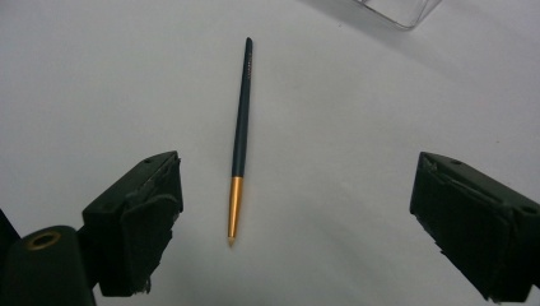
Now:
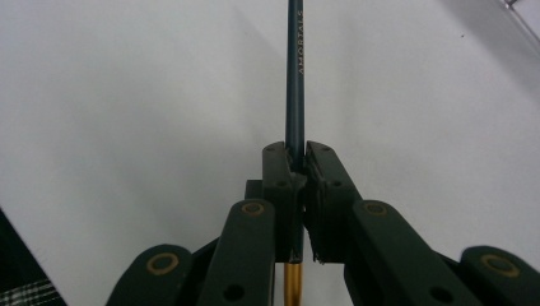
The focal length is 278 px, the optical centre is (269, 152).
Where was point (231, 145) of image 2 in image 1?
[189, 125]
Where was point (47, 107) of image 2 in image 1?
[46, 129]
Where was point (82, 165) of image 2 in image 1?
[71, 164]
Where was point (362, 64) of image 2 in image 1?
[276, 55]
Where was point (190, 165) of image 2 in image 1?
[159, 145]
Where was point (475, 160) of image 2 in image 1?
[373, 96]
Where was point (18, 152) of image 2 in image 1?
[19, 166]
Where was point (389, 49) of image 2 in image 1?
[292, 42]
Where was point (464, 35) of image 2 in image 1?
[340, 25]
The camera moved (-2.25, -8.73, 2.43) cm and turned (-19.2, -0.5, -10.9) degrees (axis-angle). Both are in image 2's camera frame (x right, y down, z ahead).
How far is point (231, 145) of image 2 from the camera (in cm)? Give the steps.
In image 1: (189, 125)
Lens distortion: small
Corrected for the turn = (189, 125) rotated by (19.2, 0.5, 10.9) degrees = (200, 8)
Shift in y = 8 - 145 = -137 px
Pixels from centre = 8 - 152 = -144 px
Depth = (focal length * move down - pixels from centre * move ahead) / shift = (278 * (-8.73) - (-144) * 2.43) / (-137) = (-2426.94 - (-349.92)) / (-137) = -2077.02 / (-137) = 15.2 cm
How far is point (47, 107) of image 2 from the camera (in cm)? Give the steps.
In image 1: (46, 129)
Lens distortion: small
Corrected for the turn = (46, 129) rotated by (19.2, 0.5, 10.9) degrees = (42, -19)
Shift in y = -19 - 107 = -126 px
Pixels from centre = -19 - 152 = -171 px
Depth = (focal length * move down - pixels from centre * move ahead) / shift = (278 * (-8.73) - (-171) * 2.43) / (-126) = (-2426.94 - (-415.53)) / (-126) = -2011.41 / (-126) = 16.0 cm
